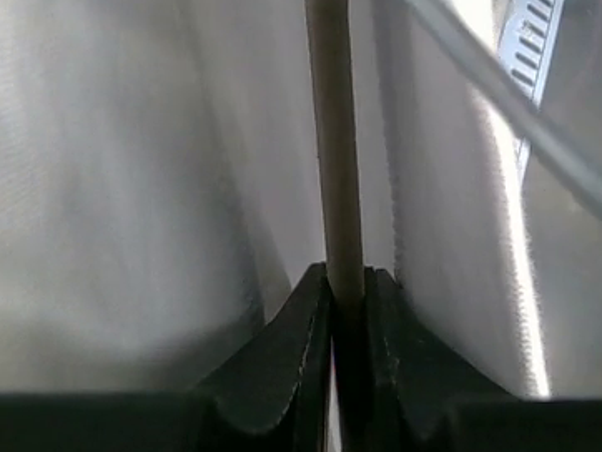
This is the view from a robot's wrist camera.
Query: What distance is point (x=493, y=384) from the camera at?
[A] 0.151 m [B] 0.082 m
Result: B
Query: Estimate depth: point (x=256, y=278).
[A] 0.201 m [B] 0.294 m
Result: B
Query: Determine whether point (x=273, y=278) is located at a distance greater than 0.12 m from the camera.
[A] Yes [B] No
Result: A
Query: So which is further, point (x=69, y=110) or point (x=594, y=175)?
[A] point (x=594, y=175) [B] point (x=69, y=110)
Result: A
Query: Tell me how far it is between point (x=493, y=384) and point (x=273, y=278).
[A] 0.149 m [B] 0.102 m [C] 0.217 m
Result: C
Query: need distance point (x=308, y=376) to point (x=557, y=12)
[A] 0.762 m [B] 0.363 m [C] 0.173 m
Result: B
Query: Is point (x=308, y=376) or is point (x=557, y=12) the farther one from the camera?
[A] point (x=557, y=12) [B] point (x=308, y=376)
Result: A
